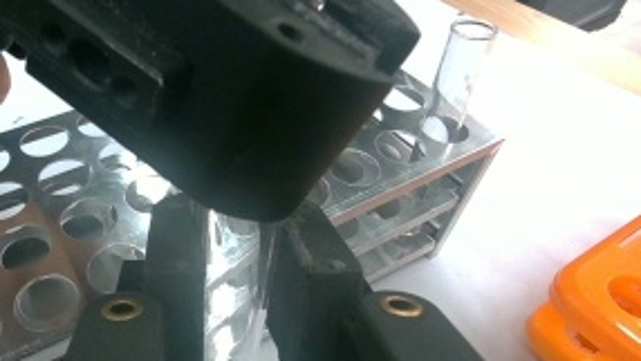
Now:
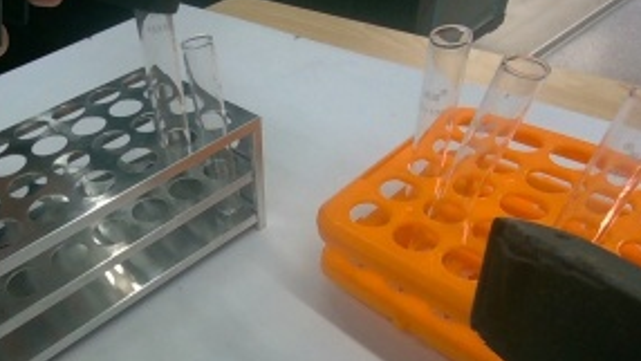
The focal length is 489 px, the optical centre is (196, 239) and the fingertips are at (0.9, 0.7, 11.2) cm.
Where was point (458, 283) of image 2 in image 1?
out of view
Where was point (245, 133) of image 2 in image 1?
[477, 156]
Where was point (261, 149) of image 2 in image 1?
[481, 176]
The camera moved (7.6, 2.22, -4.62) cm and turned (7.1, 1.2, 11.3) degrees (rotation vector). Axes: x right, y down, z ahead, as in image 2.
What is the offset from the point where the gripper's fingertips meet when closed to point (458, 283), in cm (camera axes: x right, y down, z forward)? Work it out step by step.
Same point in image 1: out of view, so can't triangulate
Estimated depth ≈ 18.3 cm
Right of the camera = (x − centre x) × depth / focal length = (458 − 196) × 18.3 / 489 = 9.8 cm
Down from the camera = (y − centre y) × depth / focal length = (283 − 239) × 18.3 / 489 = 1.6 cm
Offset = (right, down, depth) − fingertips = (9.8, 1.6, 18.3) − (0.9, 0.7, 11.2) = (8.9, 0.9, 7.1) cm
Would the fingertips close on that exact spot? no
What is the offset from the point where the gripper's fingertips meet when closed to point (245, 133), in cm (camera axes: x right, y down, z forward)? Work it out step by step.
Same point in image 1: (477, 156)
Lens distortion: small
Without the rotation = (477, 156) rotated by (-7.1, -1.2, -11.3) degrees = (443, 167)
Disparity in x = 443 − 245 = 198 px
Pixels from centre = 443 − 196 = 247 px
Depth = (focal length × move right − pixels from centre × move ahead) / disparity = (489 × 7.6 − 247 × (-4.62)) / 198 = (3716.4 − (-1141.14)) / 198 = 4857.54 / 198 = 24.5 cm
Right of the camera = (x − centre x) × depth / focal length = (245 − 196) × 24.5 / 489 = 2.5 cm
Down from the camera = (y − centre y) × depth / focal length = (133 − 239) × 24.5 / 489 = -5.3 cm
Offset = (right, down, depth) − fingertips = (2.5, -5.3, 24.5) − (0.9, 0.7, 11.2) = (1.6, -6.0, 13.3) cm
Would the fingertips close on that exact spot? no
